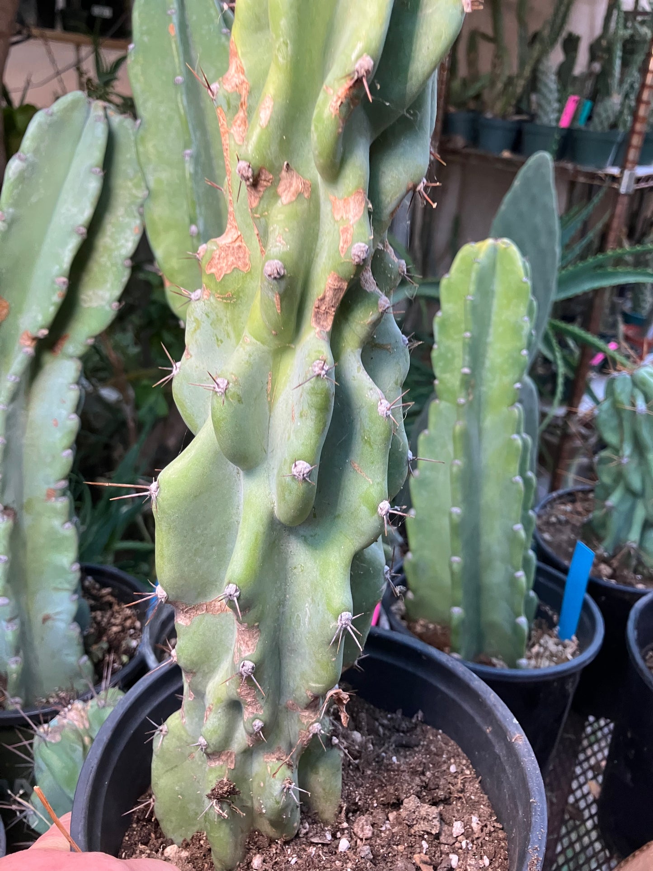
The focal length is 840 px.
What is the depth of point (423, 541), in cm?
66.2
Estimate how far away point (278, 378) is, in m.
0.393
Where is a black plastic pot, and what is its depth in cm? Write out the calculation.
Location: (541, 683)
Edges: (541, 768), (558, 573)
Apparent size = sqrt((558 - 541)^2 + (768 - 573)^2) = 196 px
Physical size: about 13.8 cm
Distance = focal length * physical size / apparent size = 840 * 13.8 / 196 = 59.1 cm
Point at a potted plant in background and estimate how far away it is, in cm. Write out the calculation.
Location: (486, 506)
Edges: (465, 249), (543, 767)
Apparent size = sqrt((543 - 465)^2 + (767 - 249)^2) = 524 px
Physical size: about 39.0 cm
Distance = focal length * physical size / apparent size = 840 * 39.0 / 524 = 62.5 cm
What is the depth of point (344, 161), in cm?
36.2
